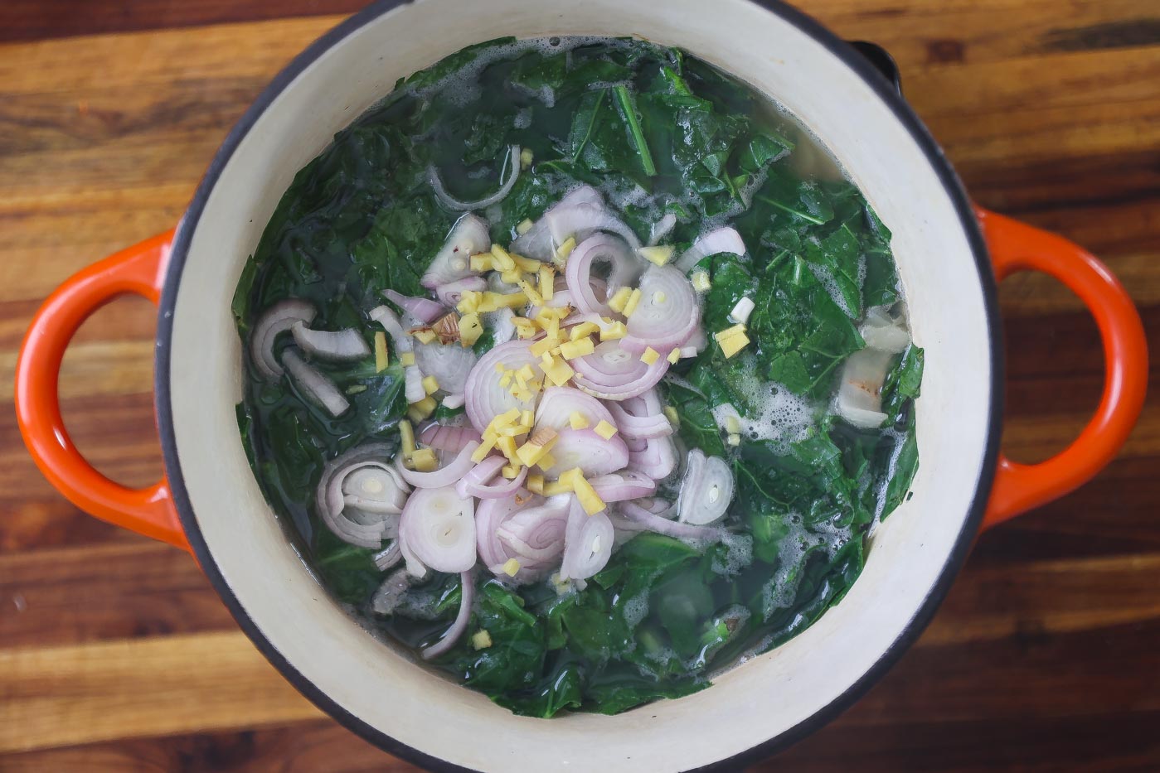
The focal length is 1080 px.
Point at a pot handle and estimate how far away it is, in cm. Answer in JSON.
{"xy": [1116, 357], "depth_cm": 32.2}
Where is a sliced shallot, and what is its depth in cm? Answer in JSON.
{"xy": [572, 225], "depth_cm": 38.9}
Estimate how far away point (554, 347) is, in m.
0.375
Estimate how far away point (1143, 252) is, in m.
0.393
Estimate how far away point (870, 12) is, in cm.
38.7
